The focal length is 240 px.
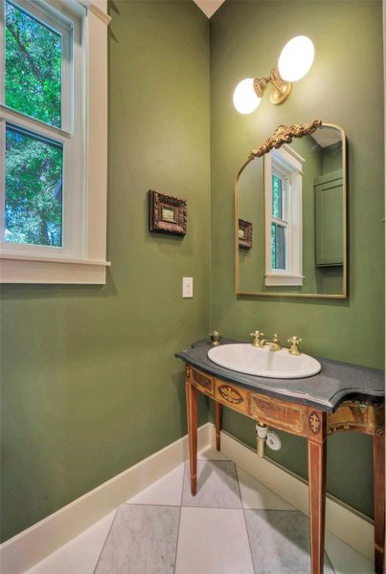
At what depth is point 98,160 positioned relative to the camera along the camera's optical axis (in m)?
1.10

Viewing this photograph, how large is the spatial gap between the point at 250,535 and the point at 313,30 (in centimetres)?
231

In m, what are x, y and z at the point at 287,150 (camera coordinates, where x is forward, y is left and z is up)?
(1.21, -0.49, 0.70)

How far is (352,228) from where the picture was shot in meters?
1.00

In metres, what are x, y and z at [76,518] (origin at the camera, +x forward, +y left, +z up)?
(1.04, 0.51, -1.02)

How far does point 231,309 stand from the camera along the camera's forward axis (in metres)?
1.51

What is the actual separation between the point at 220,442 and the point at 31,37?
234 cm

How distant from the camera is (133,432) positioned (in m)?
1.25

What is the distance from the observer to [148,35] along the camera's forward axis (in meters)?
1.29

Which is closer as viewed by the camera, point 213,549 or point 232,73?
point 213,549

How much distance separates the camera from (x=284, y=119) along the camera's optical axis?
4.00 feet

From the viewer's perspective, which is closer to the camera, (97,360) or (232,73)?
(97,360)

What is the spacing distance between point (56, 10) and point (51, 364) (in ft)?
4.96

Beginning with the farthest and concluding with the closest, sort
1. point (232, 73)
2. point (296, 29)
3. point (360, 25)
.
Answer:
point (232, 73) > point (296, 29) > point (360, 25)

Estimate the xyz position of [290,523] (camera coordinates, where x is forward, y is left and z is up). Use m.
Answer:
(1.10, -0.45, -1.10)

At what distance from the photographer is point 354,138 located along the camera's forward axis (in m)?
0.99

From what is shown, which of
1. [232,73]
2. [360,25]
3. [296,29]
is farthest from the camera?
[232,73]

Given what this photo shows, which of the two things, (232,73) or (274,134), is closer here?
(274,134)

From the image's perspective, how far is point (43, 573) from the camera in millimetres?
908

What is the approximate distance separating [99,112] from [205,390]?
138cm

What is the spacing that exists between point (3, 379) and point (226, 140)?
5.60 ft

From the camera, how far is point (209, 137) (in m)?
1.62

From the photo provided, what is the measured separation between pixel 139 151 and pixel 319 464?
155 centimetres
